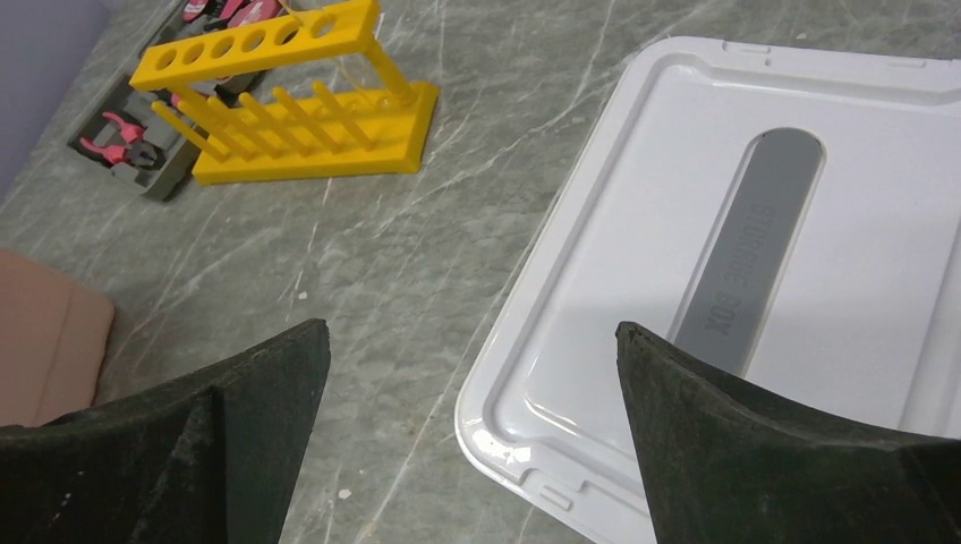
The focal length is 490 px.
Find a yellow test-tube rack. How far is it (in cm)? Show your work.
Pixel: (351, 133)
Opposite edges: (179, 98), (430, 83)
Span in pixels = √((430 − 179)² + (98 − 83)²) = 251 px
Actual span ≈ 20.7 cm
Depth = focal length × actual span / span in pixels = 490 × 20.7 / 251 = 40.4 cm
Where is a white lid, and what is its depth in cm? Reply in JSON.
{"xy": [852, 350], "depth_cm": 21.0}
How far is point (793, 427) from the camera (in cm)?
6.9
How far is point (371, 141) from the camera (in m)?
0.371
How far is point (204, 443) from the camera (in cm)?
8.5
